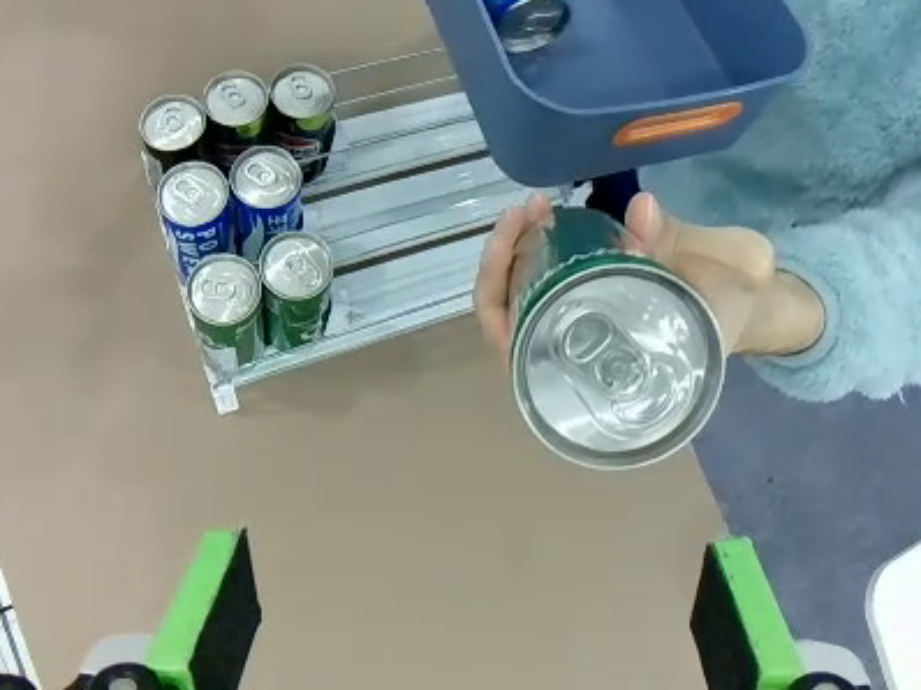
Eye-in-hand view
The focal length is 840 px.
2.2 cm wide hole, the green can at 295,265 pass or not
No

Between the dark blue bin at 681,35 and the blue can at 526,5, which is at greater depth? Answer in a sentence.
That's the dark blue bin.

